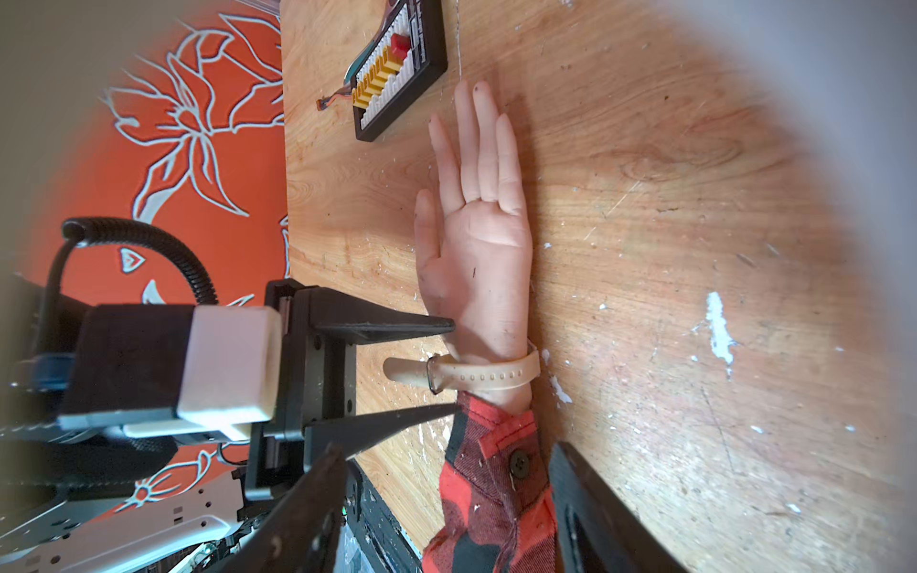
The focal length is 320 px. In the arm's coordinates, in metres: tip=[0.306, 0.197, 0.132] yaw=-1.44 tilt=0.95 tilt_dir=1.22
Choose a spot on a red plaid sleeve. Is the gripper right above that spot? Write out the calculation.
Red plaid sleeve: pixel (498, 534)
Going straight down, the gripper lands at: (627, 372)
Error right in the image ≈ -0.047 m
Error up in the image ≈ -0.093 m
Image right, in the arm's axes = (cos(yaw), sin(yaw)) = (cos(-1.44), sin(-1.44)) = (0.130, -0.991)
Image up, in the arm's axes = (-sin(yaw), cos(yaw)) = (0.991, 0.130)
Move = error right × image right + error up × image up = -0.047 × (0.130, -0.991) + (-0.093) × (0.991, 0.130) = (-0.098, 0.034) m
Target = tip + move = (0.306, 0.197) + (-0.098, 0.034) = (0.208, 0.231) m
Length of the move = √((-0.098)² + 0.034²) = 0.104 m
Lined up (within 0.02 m)? 0.104 ≥ 0.02, so no
